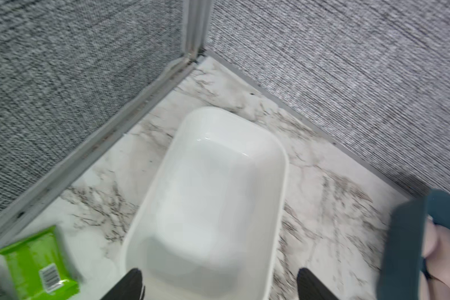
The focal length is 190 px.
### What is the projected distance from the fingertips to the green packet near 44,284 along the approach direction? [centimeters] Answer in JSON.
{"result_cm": 6.5}

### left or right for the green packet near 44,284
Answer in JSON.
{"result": "left"}

